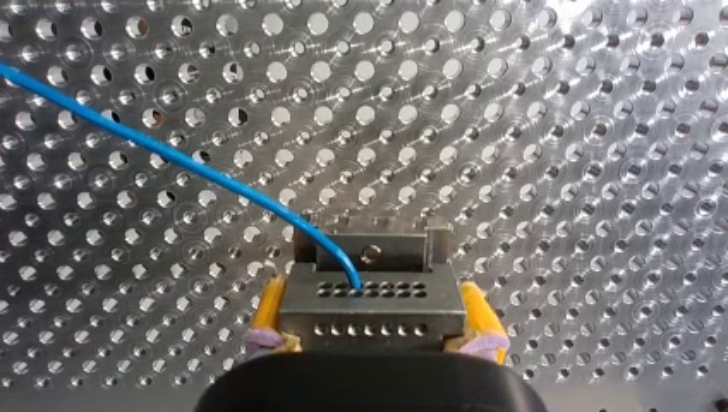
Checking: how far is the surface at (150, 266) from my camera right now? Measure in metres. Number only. 0.272
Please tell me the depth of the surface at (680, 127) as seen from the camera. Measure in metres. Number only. 0.246
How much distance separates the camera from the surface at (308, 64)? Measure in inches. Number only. 9.2
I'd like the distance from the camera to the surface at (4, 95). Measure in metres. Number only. 0.239
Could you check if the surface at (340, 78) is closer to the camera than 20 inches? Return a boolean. true
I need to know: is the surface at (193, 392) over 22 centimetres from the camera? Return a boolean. true
